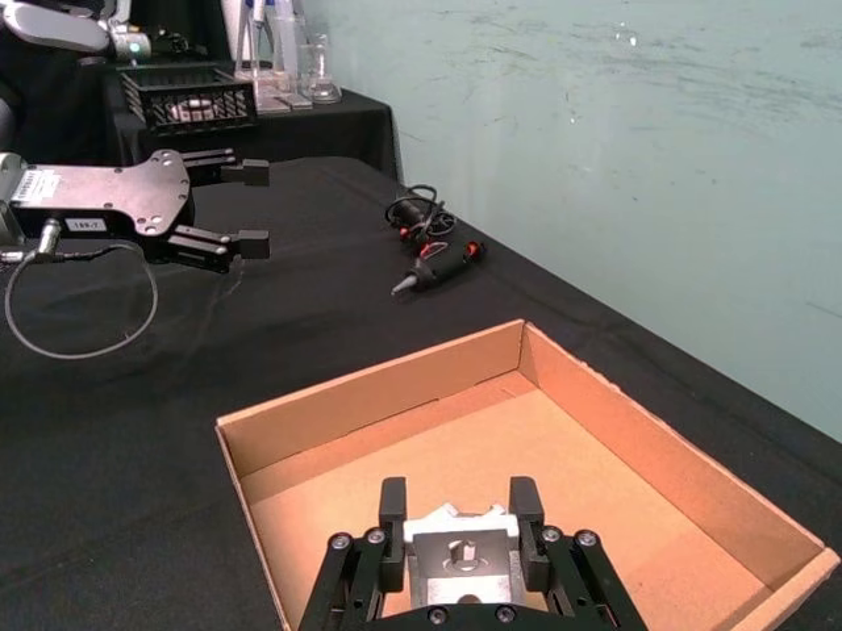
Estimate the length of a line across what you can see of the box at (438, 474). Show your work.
True size ~ 25.2 cm
Opposite edges: (232, 474), (733, 476)
Apparent size = sqrt((733 - 232)**2 + (476 - 474)**2) = 501 px
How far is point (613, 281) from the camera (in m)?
0.798
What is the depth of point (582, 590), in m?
0.120
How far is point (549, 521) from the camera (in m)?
0.263
